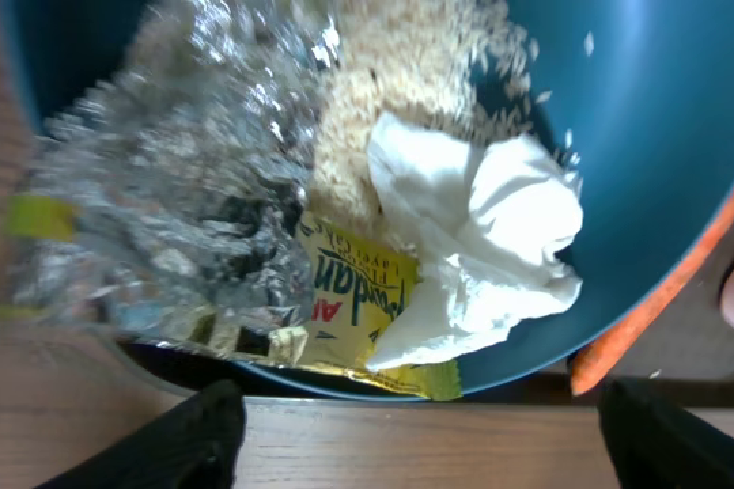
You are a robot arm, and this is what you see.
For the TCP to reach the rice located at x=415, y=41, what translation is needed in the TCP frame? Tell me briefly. Roughly 0.1 inches left, 2.7 inches up and 3.3 inches forward.
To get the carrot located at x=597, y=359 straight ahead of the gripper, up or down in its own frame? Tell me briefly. Shift down.
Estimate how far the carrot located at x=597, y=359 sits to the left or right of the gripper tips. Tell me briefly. From here, 3.5 inches right.
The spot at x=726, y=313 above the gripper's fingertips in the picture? Yes.
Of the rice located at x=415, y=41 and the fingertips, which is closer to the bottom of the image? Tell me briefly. The fingertips are closer to the bottom edge than the rice located at x=415, y=41.
